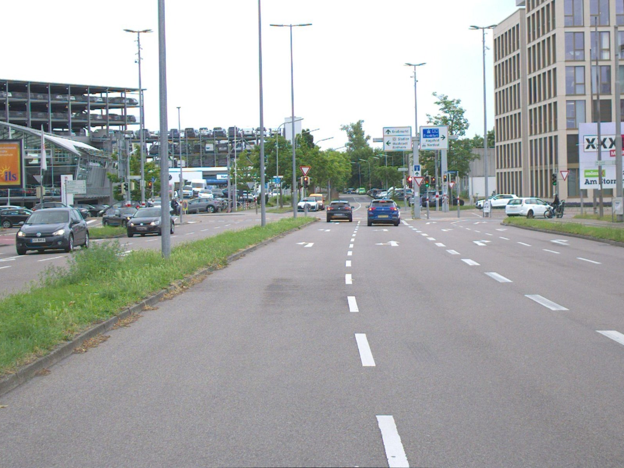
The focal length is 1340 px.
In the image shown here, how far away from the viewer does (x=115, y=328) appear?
15.3 metres

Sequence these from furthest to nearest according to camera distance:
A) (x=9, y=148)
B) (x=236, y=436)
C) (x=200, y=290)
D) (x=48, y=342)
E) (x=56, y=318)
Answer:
(x=9, y=148) → (x=200, y=290) → (x=56, y=318) → (x=48, y=342) → (x=236, y=436)

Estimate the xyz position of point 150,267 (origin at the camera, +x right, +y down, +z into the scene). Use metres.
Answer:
(-2.83, 0.59, 23.45)

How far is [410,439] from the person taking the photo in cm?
850

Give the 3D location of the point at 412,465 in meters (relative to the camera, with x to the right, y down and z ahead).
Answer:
(0.57, 1.31, 7.61)

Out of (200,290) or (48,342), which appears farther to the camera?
(200,290)

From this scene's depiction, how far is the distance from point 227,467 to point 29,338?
5133 mm

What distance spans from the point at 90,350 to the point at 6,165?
65.7m

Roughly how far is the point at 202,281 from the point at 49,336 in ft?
36.8

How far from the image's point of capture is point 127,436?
332 inches

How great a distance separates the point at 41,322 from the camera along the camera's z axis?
1278 centimetres

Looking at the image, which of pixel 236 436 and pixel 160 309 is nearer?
pixel 236 436

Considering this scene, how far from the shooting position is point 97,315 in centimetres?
1523

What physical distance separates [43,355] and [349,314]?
6485 mm

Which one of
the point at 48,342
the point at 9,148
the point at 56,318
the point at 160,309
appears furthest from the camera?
the point at 9,148

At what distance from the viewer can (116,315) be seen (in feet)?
52.0

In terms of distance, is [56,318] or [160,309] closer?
[56,318]

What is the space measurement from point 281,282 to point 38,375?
502 inches

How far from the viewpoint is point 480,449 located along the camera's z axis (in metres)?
8.13

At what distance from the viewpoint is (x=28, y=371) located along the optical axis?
35.9 feet

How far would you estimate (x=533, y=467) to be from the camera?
7636 mm

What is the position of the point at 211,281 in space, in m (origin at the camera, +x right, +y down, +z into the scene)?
(-1.79, 0.84, 23.83)

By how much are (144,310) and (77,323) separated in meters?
3.43
